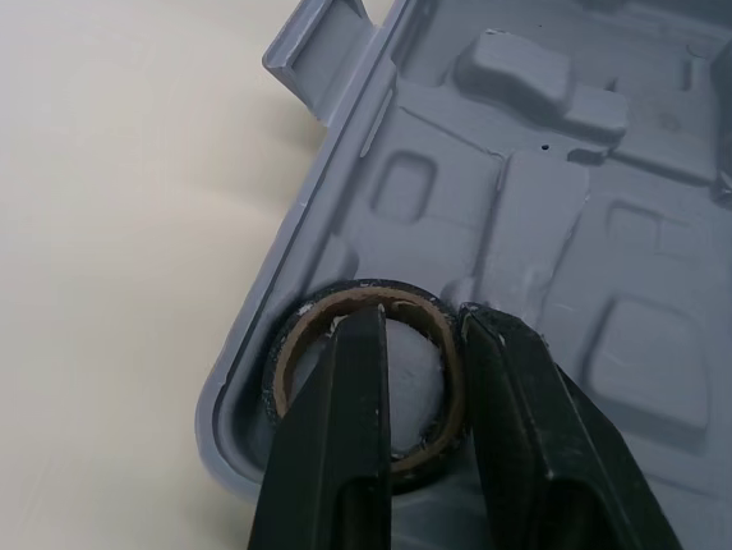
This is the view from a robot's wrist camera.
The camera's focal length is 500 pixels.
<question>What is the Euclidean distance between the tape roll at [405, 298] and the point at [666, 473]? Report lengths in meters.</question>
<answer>0.063 meters</answer>
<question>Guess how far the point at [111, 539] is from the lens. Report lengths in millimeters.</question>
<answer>94 millimeters</answer>
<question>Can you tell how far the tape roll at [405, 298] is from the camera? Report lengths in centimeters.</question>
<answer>10.0 centimeters</answer>
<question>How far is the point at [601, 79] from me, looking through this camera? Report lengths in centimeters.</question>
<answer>14.5 centimeters</answer>
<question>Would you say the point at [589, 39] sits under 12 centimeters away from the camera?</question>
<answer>no</answer>
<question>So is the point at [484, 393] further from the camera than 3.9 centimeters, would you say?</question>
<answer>yes</answer>
